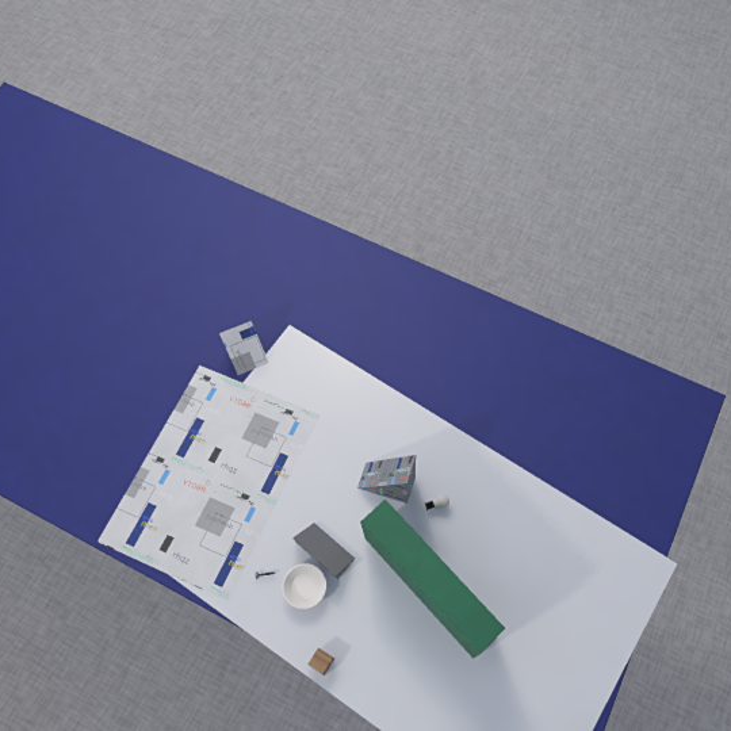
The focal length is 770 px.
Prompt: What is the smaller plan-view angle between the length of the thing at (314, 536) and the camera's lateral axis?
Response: ~41 deg

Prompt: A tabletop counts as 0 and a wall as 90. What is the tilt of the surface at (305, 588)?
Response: ~0 deg

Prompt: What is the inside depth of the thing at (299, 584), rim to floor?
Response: ~1.4 centimeters

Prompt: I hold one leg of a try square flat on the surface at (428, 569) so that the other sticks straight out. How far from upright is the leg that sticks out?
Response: ~0 deg

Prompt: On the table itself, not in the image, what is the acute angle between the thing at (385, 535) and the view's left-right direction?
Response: ~48 deg

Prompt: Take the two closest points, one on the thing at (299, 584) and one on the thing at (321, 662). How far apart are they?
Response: ~5.3 centimeters

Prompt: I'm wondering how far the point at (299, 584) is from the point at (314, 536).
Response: ~6.7 centimeters

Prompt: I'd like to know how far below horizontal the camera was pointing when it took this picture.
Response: ~67 deg

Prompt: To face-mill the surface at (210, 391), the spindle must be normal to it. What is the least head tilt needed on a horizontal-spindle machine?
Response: ~90 deg

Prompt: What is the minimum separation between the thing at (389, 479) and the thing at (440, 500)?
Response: ~2.4 centimeters

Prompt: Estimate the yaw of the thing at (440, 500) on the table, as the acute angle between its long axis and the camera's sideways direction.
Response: ~16 deg

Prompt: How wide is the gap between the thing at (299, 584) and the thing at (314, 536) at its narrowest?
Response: ~0.6 centimeters

